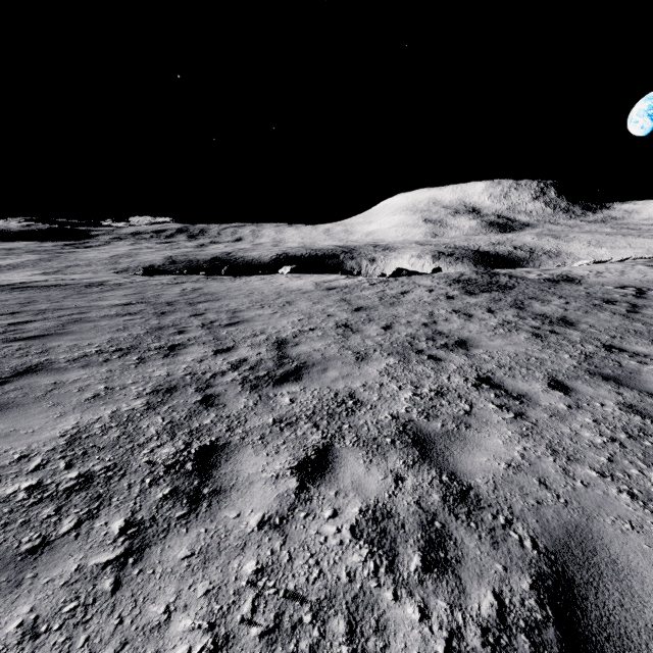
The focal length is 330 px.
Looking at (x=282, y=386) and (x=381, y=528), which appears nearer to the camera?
(x=381, y=528)

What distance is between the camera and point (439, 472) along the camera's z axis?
2.93 m

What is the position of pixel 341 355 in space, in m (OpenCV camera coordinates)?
(0.29, 0.56, 6.31)

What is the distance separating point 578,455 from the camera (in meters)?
3.23

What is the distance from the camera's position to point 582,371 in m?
5.61

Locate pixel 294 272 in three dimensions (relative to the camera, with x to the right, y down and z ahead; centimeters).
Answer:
(-235, -392, 2391)

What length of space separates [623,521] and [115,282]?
2143cm

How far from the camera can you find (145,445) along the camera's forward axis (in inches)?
129

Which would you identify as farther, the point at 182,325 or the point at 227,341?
the point at 182,325

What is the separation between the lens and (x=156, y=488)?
2.70 m

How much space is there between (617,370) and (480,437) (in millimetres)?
4120

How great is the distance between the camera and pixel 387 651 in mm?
1598

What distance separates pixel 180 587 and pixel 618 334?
997 cm

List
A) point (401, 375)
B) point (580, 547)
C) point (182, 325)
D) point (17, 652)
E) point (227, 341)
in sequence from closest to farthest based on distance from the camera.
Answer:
point (17, 652) → point (580, 547) → point (401, 375) → point (227, 341) → point (182, 325)

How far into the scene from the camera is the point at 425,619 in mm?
1741

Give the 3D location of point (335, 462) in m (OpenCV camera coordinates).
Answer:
(0.08, 1.28, 3.07)

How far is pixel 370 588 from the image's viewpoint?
190 centimetres

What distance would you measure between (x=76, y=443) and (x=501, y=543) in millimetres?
3850

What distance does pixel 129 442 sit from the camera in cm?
333

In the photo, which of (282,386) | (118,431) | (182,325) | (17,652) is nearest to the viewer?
(17,652)

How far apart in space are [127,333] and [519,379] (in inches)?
317

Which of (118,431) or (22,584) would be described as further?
(118,431)

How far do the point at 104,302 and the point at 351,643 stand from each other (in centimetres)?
1312
